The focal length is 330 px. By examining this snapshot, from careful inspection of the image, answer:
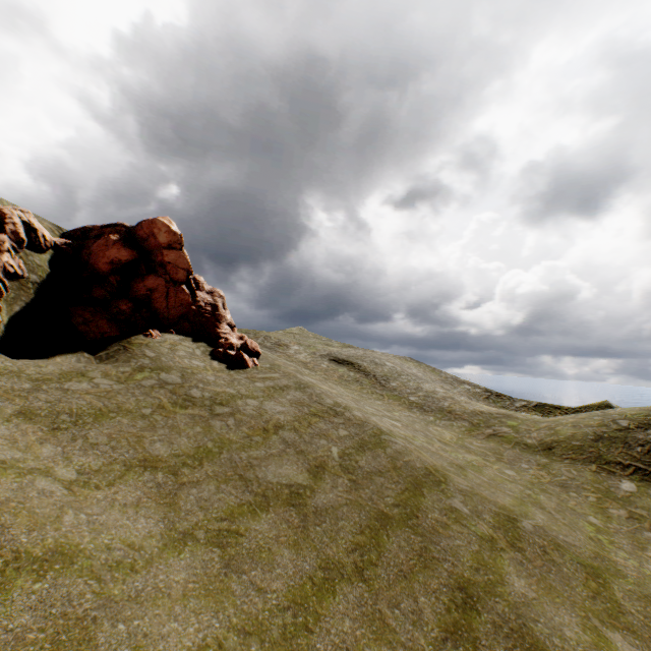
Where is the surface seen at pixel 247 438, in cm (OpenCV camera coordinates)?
(-347, 506, 1453)

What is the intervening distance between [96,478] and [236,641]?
623 centimetres

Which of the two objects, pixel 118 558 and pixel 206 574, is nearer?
pixel 118 558

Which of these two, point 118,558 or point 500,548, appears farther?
point 500,548

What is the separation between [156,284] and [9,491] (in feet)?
52.2

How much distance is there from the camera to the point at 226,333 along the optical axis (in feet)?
80.4

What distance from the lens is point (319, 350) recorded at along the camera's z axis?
51.7 metres

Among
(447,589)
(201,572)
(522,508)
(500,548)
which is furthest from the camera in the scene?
(522,508)

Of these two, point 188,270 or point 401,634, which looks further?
point 188,270

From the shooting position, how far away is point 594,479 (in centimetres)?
2136

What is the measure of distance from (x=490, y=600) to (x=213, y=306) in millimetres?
23341

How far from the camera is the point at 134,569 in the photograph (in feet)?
25.5

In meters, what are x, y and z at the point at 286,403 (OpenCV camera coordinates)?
(-2.22, 4.41, 18.45)

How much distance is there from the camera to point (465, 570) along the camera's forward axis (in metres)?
10.7

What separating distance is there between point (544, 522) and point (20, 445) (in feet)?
67.9

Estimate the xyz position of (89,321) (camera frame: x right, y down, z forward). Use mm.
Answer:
(-13668, -206, 18812)

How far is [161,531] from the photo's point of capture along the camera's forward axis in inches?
361

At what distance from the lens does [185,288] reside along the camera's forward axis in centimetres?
2364

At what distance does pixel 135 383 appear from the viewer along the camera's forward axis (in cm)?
1566

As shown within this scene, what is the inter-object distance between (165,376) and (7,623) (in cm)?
1177

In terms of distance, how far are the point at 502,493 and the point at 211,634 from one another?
15.5m

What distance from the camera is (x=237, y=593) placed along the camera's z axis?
27.3 ft

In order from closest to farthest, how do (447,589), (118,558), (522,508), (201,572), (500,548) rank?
(118,558) < (201,572) < (447,589) < (500,548) < (522,508)
